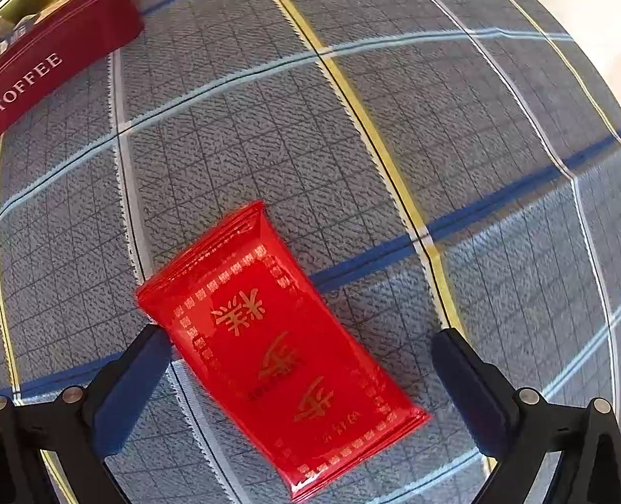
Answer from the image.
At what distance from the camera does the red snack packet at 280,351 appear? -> About 10.0 cm
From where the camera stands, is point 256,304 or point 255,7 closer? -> Point 256,304
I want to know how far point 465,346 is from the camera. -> About 8.9 cm
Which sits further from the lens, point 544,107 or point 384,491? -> Point 544,107
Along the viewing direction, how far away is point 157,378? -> About 9.1 cm
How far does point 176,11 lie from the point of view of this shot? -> About 14.0 cm
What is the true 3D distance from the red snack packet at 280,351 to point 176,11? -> About 20.6 cm
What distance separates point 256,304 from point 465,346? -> About 7.2 cm
